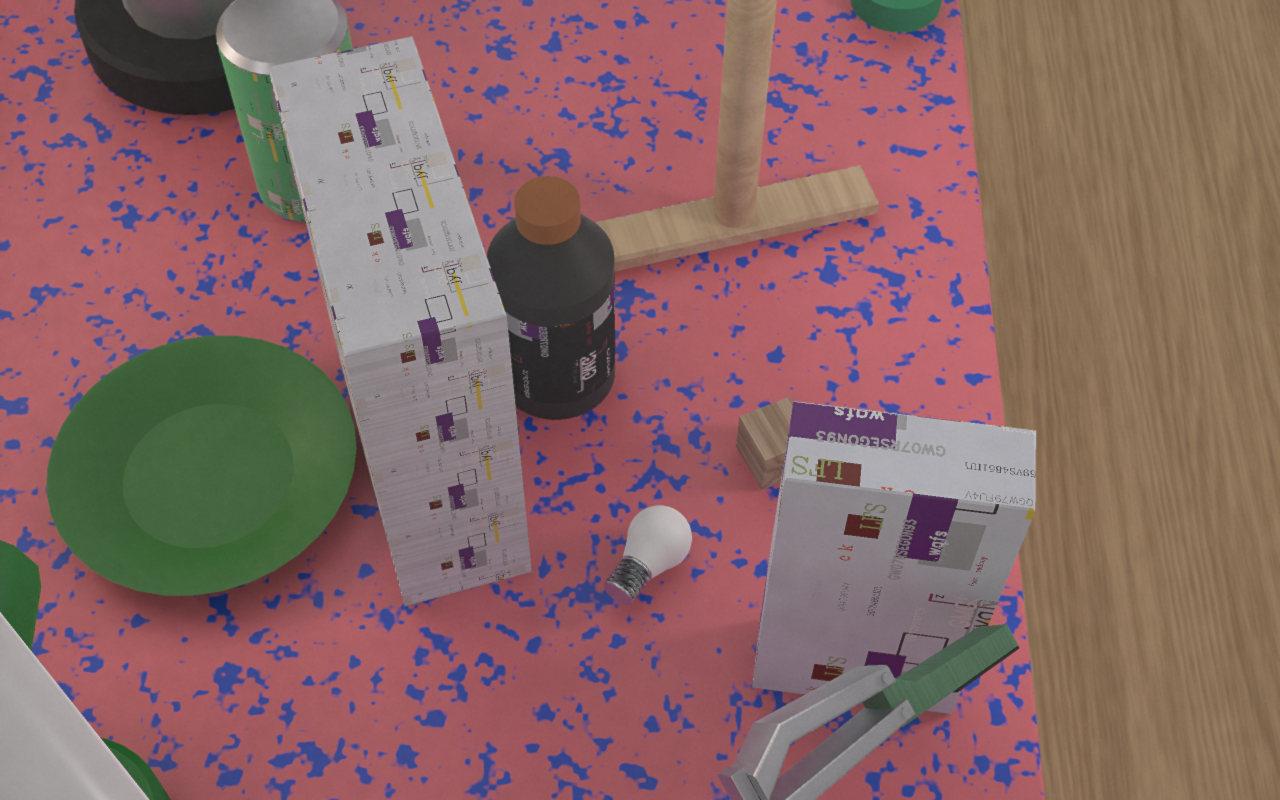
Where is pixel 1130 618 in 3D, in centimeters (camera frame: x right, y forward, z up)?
(50.7, 171.1, -22.6)

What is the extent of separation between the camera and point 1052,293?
1.95 m

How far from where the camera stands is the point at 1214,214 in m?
2.02

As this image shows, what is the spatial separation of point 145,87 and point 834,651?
1.697 feet

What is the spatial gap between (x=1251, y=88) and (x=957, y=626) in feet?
5.45

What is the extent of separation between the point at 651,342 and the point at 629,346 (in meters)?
0.01

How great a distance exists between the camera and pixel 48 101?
971 millimetres

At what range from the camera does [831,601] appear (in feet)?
2.25

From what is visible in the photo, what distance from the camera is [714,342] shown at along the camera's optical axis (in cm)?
87.8

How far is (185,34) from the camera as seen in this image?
94.9cm

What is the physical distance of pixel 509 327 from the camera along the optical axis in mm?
796

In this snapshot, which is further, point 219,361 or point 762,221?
point 762,221

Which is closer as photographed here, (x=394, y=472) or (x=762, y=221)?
(x=394, y=472)

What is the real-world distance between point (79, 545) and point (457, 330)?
0.27 meters

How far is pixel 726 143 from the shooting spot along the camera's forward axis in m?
0.85

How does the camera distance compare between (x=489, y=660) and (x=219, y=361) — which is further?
(x=219, y=361)

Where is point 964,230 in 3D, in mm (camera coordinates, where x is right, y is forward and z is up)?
(181, 923, 94)

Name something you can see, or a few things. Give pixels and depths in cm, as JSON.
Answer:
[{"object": "bottle", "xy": [556, 301], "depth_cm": 77.1}, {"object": "box", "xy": [887, 541], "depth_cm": 64.0}]
